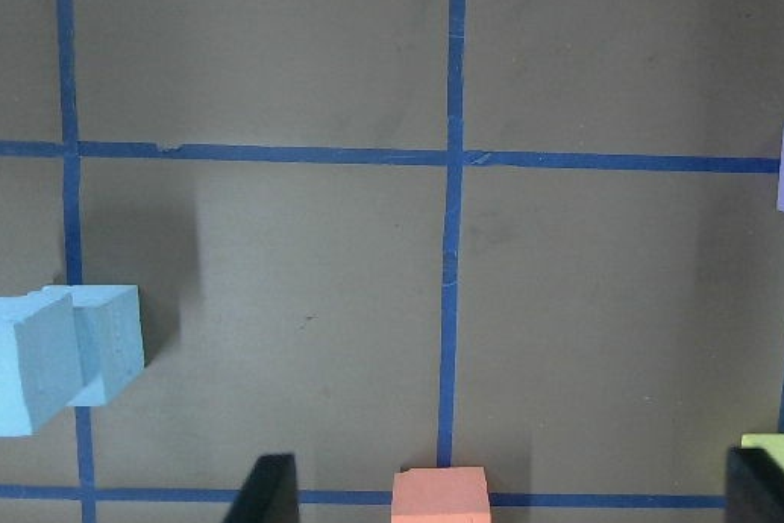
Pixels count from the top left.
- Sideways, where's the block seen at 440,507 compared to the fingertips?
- Left: 2.2 cm
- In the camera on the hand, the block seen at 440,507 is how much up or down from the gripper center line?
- Down: 15.7 cm
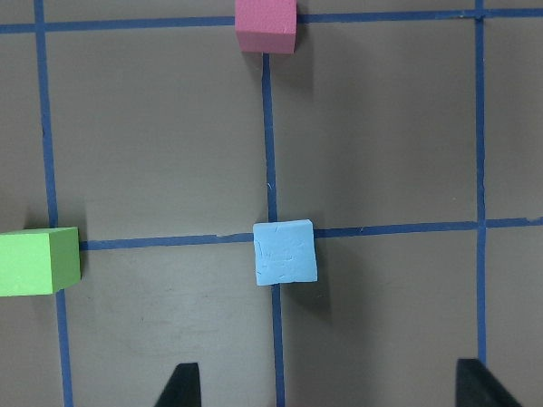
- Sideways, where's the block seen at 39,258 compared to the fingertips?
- Left: 25.9 cm
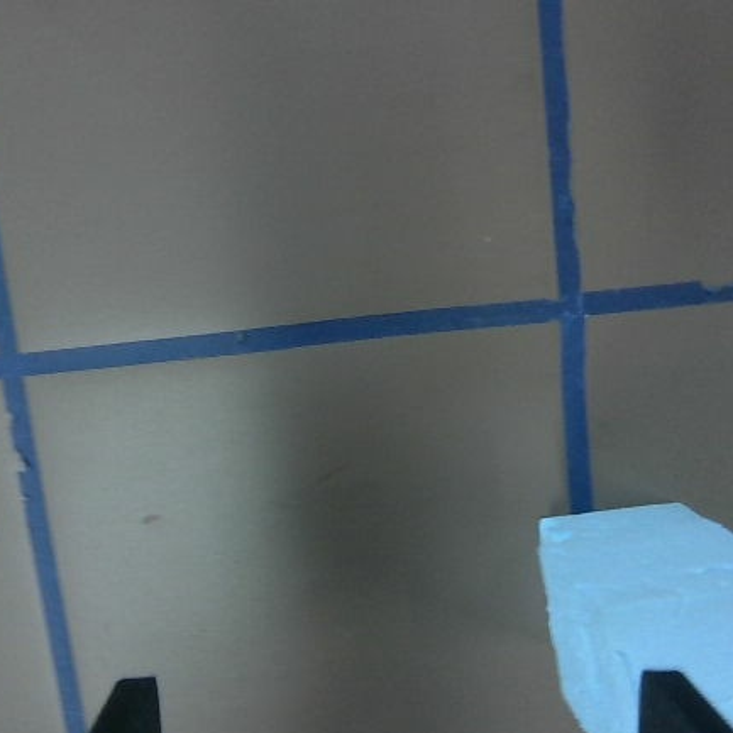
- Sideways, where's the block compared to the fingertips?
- Right: 8.8 cm
